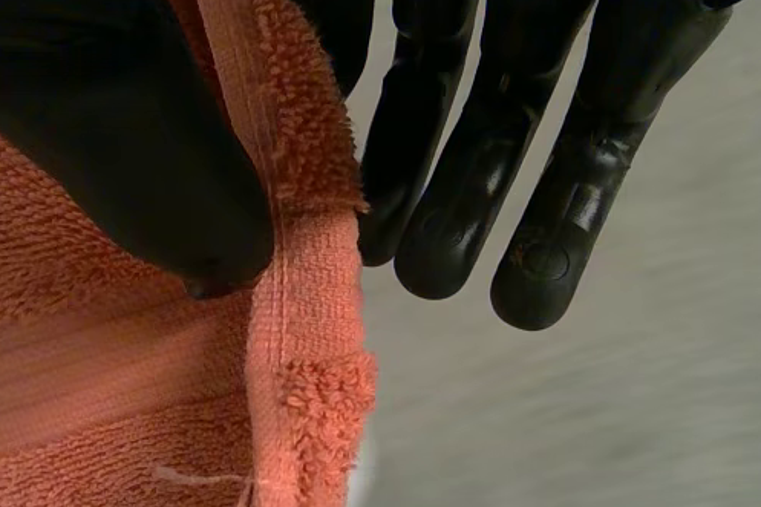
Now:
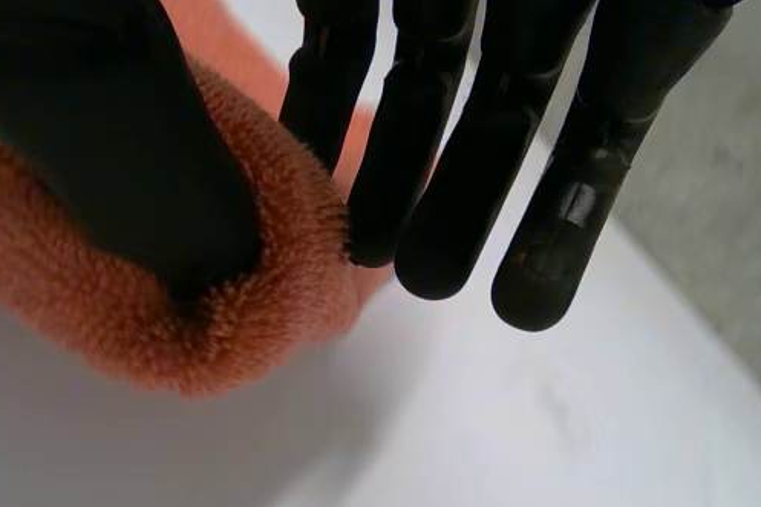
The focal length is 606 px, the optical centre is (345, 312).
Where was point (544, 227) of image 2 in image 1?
on the gripper
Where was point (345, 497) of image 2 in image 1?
out of view
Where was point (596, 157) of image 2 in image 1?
on the gripper
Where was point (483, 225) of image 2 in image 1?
on the gripper
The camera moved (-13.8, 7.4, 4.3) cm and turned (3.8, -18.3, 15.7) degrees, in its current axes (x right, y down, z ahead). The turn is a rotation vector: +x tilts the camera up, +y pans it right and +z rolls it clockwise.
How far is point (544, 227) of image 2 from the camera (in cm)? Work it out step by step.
Match in image 1: it moves with the camera, so can't triangulate
Depth by eye ≈ 11.7 cm
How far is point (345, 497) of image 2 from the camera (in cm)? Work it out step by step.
Match in image 1: out of view, so can't triangulate
Depth by eye ≈ 17.4 cm
